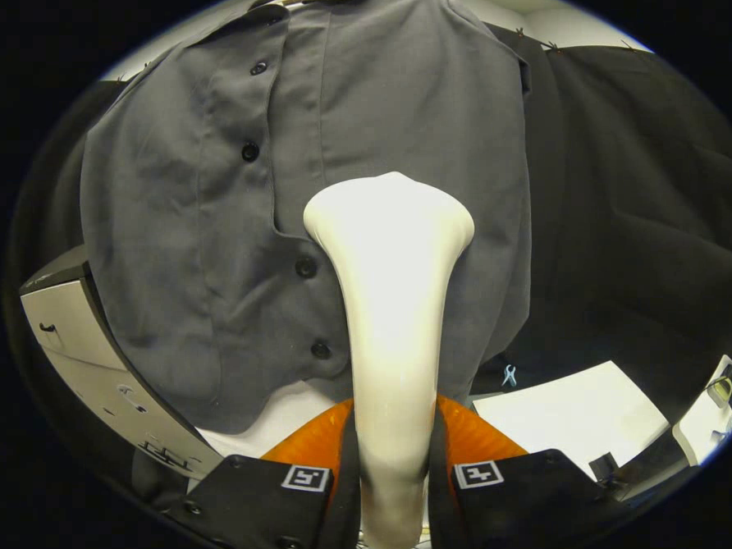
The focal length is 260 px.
Depth estimate for point column 598, row 162, please.
=> Around 0.53m
From where this photo was taken, how far away is point column 465, row 260?
=> Around 0.20m
Is point column 338, row 143 in excess of 0.25m from the lens? (yes/no)
=> No
Can you tell how far point column 349, row 454 is from the camera?
=> Around 0.08m
